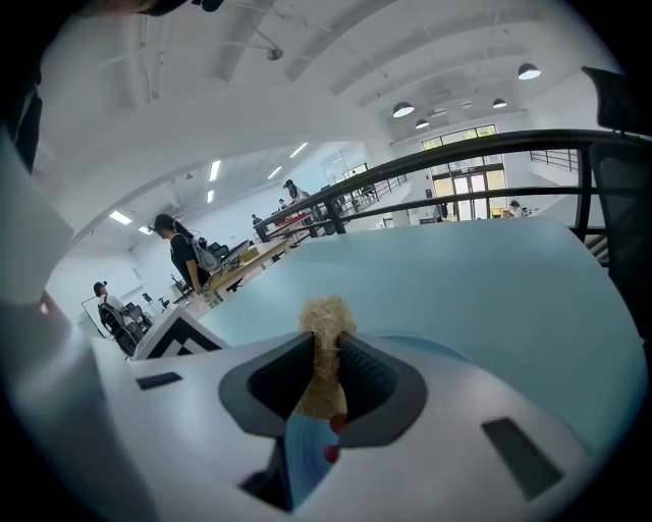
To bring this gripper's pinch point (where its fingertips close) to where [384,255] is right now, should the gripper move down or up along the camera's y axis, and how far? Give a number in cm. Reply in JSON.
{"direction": "up", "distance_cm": 4.9}

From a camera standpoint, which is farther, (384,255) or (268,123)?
(268,123)

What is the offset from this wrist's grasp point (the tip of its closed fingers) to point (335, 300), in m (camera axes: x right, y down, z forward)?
(0.014, -0.018, 0.006)

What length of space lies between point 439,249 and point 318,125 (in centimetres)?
393.0

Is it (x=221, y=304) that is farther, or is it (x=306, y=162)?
(x=306, y=162)

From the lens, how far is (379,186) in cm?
486.8

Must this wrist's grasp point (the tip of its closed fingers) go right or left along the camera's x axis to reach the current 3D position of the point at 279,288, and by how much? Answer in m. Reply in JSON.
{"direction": "left", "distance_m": 0.167}

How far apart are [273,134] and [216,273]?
2.495m

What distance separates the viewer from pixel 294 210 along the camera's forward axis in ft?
4.439

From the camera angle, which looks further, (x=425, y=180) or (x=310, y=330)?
(x=425, y=180)

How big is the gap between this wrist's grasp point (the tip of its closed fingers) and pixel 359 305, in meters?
0.231

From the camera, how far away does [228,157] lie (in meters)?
1.823

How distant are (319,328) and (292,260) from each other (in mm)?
681

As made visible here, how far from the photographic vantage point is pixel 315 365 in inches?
3.72

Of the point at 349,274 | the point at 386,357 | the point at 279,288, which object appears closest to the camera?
the point at 386,357

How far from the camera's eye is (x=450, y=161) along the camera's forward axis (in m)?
0.473

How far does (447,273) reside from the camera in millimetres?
274

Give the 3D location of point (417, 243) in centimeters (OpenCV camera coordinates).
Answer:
(28.4, -3.4, 43.5)

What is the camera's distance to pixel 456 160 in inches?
17.85

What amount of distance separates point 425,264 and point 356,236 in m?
0.411

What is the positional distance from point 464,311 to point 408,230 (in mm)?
401

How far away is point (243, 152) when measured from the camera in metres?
1.932

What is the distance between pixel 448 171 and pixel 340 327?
6.858 metres

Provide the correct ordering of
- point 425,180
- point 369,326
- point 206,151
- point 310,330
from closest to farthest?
point 310,330 < point 369,326 < point 206,151 < point 425,180

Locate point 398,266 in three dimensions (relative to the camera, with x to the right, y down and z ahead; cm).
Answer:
(19.0, 3.3, 37.6)

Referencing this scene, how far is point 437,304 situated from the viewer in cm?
22.8

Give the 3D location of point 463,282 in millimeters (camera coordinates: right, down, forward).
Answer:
(265, 56, 235)
